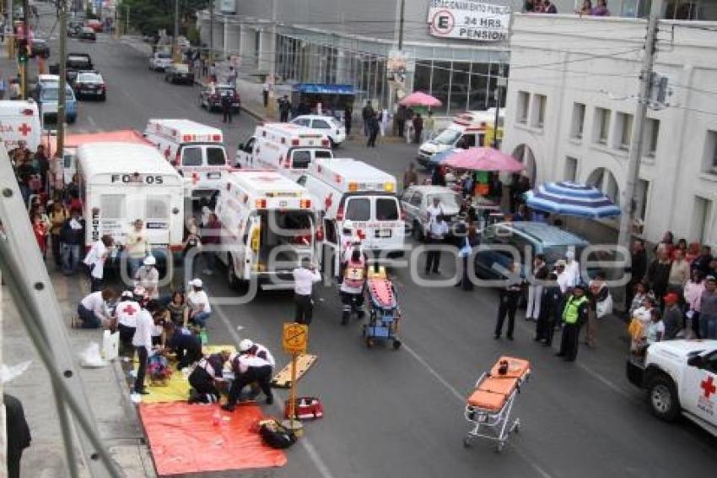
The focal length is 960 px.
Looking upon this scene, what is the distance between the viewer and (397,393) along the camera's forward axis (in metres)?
15.0

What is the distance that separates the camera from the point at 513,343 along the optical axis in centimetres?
1806

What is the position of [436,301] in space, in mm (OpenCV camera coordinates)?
(1688, 1341, 20703)

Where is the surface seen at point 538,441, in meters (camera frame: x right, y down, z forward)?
(2.56, 2.87, 13.59)

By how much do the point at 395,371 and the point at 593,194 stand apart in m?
10.2

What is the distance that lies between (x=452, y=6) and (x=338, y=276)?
110 feet

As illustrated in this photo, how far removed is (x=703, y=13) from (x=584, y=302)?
42.3 feet

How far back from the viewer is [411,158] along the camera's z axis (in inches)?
1640

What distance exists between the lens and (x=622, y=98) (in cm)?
2642

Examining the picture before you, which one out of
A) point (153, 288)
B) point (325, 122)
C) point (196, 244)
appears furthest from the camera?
point (325, 122)

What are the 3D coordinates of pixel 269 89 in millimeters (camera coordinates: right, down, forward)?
(-4813, -8097, 51750)

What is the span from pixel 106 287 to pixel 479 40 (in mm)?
36432

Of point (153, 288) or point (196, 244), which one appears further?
point (196, 244)

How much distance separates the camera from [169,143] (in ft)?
91.5

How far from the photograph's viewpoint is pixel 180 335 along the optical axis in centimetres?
1522

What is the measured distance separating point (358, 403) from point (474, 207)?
13662 millimetres

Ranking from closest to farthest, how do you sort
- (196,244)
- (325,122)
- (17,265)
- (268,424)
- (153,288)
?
(17,265) → (268,424) → (153,288) → (196,244) → (325,122)

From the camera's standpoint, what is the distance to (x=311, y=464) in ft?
40.3

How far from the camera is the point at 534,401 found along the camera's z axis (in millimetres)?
15195

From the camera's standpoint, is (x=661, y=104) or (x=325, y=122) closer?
(x=661, y=104)

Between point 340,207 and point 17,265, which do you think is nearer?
point 17,265

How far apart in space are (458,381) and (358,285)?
10.7 ft

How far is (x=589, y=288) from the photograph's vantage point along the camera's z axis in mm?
19234
